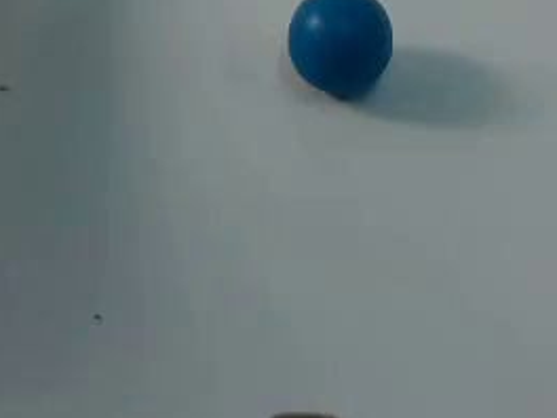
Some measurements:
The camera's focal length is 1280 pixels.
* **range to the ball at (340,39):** 50.1 cm
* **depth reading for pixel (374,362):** 45.4 cm
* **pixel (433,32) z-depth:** 56.0 cm
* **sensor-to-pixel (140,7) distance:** 56.5 cm
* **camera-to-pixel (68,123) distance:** 52.0 cm
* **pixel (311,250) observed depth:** 48.4 cm
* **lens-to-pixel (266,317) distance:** 46.4 cm
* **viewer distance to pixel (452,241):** 48.9 cm
